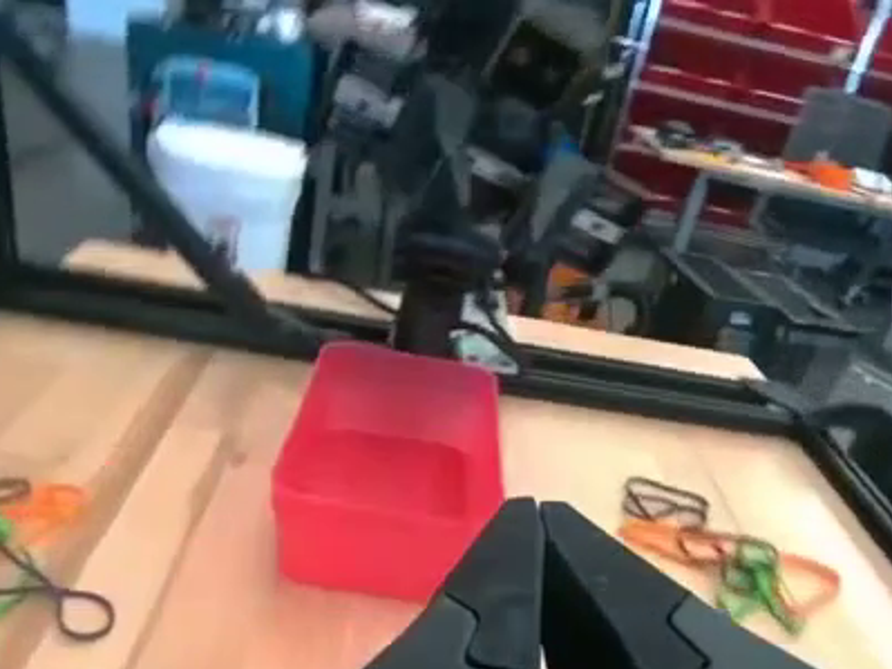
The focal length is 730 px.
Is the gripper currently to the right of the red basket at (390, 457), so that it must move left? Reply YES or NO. YES
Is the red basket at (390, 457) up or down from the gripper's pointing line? down
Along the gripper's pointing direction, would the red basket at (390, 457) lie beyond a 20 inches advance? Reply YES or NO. NO
